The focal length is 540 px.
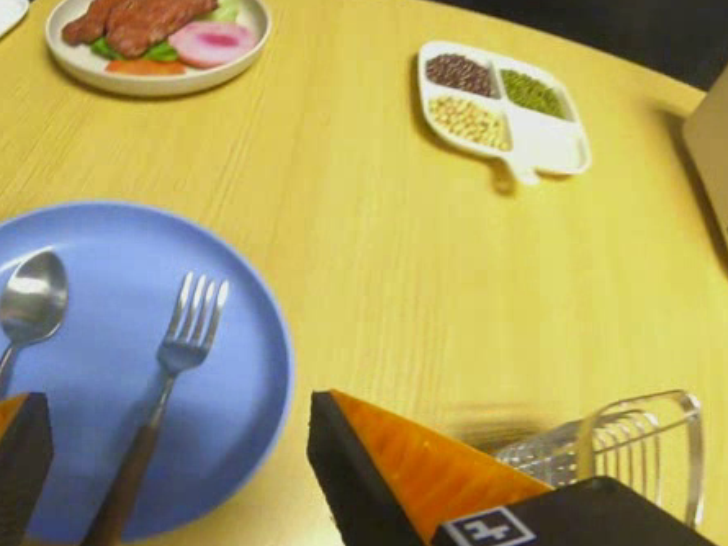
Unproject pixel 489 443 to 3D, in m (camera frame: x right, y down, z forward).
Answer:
(0.075, 0.107, 0.280)

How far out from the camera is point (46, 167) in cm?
30.4

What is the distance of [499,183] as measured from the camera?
40.6 cm

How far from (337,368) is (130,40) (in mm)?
330

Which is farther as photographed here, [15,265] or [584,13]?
[584,13]

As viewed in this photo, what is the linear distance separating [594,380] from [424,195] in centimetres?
18.9

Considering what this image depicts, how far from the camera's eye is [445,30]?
1.755 ft

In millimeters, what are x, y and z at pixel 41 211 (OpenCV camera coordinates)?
(-173, -35, 250)

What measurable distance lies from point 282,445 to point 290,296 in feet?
0.318

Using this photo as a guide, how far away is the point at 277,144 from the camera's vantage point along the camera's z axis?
0.369 m

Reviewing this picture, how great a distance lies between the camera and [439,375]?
298 millimetres

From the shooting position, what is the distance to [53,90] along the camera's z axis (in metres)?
0.346

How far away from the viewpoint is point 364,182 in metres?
0.369

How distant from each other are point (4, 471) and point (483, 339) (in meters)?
0.272

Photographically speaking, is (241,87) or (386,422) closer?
(386,422)

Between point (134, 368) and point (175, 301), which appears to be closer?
point (134, 368)

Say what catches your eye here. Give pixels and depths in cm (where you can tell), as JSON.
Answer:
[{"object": "blue plate", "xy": [208, 407], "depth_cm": 24.4}, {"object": "wire cutlery holder", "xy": [624, 448]}, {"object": "spoon", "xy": [22, 317], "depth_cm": 23.4}]

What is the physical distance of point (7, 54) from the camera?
35.7cm
